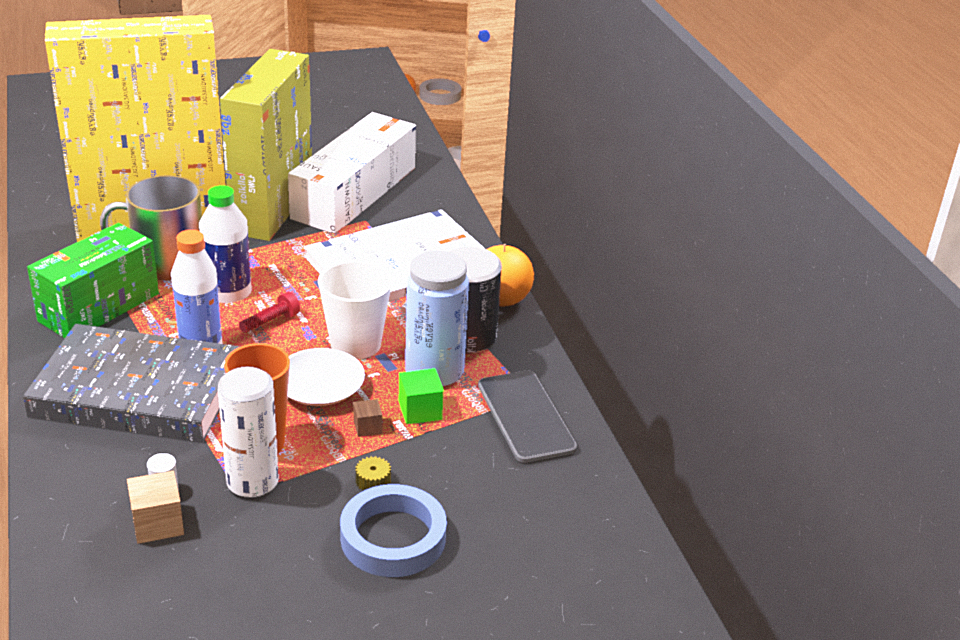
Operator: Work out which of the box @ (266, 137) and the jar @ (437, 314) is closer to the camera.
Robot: the jar
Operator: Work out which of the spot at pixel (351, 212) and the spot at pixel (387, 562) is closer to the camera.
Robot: the spot at pixel (387, 562)
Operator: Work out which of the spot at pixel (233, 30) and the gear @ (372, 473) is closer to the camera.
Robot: the gear @ (372, 473)
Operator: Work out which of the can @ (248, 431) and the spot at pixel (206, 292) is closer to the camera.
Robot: the can @ (248, 431)
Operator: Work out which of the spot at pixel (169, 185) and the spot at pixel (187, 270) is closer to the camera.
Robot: the spot at pixel (187, 270)
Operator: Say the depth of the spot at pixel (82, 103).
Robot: 157 cm
